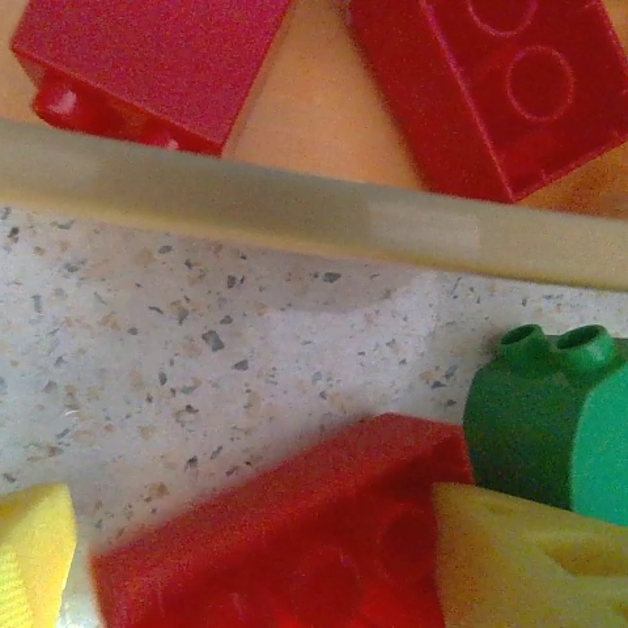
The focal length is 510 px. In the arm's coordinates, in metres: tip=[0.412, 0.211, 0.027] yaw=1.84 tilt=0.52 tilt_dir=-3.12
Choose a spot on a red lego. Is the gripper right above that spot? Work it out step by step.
Red lego: pixel (291, 537)
Where the gripper would land: (247, 509)
Offset right in the picture ~ 0.005 m
Offset up in the picture ~ -0.001 m
Picture right, in the arm's axes = (cos(yaw), sin(yaw)) = (cos(1.84), sin(1.84)) = (-0.266, 0.964)
Picture up, in the arm's axes = (-sin(yaw), cos(yaw)) = (-0.964, -0.266)
Move = offset right * picture right + offset up * picture up = 0.005 * (-0.266, 0.964) + (-0.001) * (-0.964, -0.266) = (0.000, 0.005) m
New position = tip + move = (0.412, 0.211) + (0.000, 0.005) = (0.412, 0.216) m
Distance to move = sqrt(0.000**2 + 0.005**2) = 0.005 m
Lined up (within 0.02 m)? 0.005 < 0.02, so yes
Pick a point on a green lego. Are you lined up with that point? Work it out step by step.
Green lego: pixel (572, 424)
Where the gripper would land: (247, 509)
Offset right in the picture ~ 0.051 m
Offset up in the picture ~ 0.016 m
Picture right, in the arm's axes = (cos(yaw), sin(yaw)) = (cos(1.84), sin(1.84)) = (-0.266, 0.964)
Picture up, in the arm's axes = (-sin(yaw), cos(yaw)) = (-0.964, -0.266)
Move = offset right * picture right + offset up * picture up = 0.051 * (-0.266, 0.964) + 0.016 * (-0.964, -0.266) = (-0.029, 0.045) m
New position = tip + move = (0.412, 0.211) + (-0.029, 0.045) = (0.383, 0.256) m
Distance to move = sqrt((-0.029)**2 + 0.045**2) = 0.054 m
Lined up (within 0.02 m)? 0.054 >= 0.02, so no
